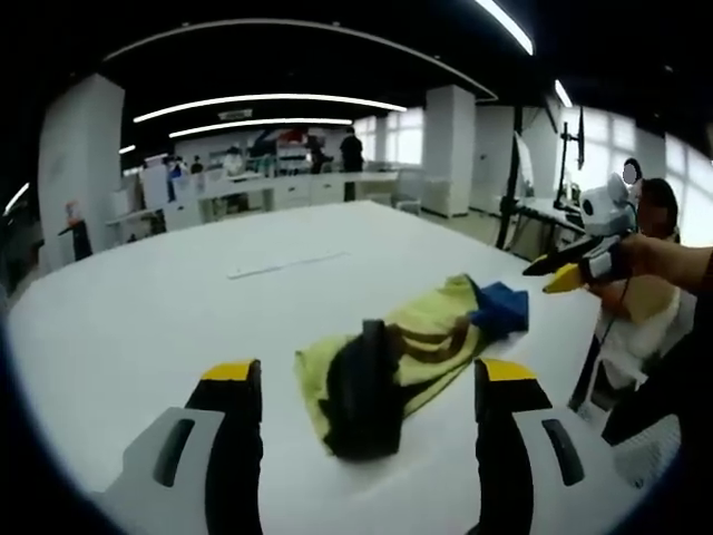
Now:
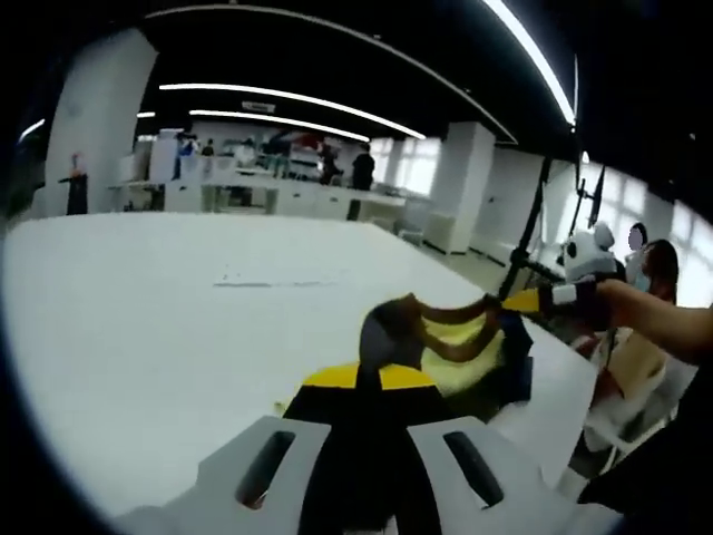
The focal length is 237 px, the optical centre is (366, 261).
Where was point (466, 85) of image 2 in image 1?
[435, 52]
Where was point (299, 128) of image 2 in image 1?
[280, 126]
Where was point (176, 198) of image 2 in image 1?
[176, 219]
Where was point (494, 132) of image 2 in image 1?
[472, 91]
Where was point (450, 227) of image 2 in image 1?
[447, 191]
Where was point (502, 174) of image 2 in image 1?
[489, 130]
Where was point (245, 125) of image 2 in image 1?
[227, 134]
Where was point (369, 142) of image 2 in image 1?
[352, 124]
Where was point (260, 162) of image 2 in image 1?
[249, 166]
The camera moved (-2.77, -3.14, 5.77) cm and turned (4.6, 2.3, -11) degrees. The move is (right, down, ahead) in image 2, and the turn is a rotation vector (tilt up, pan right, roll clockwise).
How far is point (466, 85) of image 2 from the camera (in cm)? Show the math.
Match in image 1: (435, 52)
Lens distortion: too large to triangulate
Depth by eye ≈ 257.6 cm
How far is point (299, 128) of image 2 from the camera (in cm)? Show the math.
Match in image 1: (280, 126)
Lens distortion: too large to triangulate
Depth by eye ≈ 537.6 cm
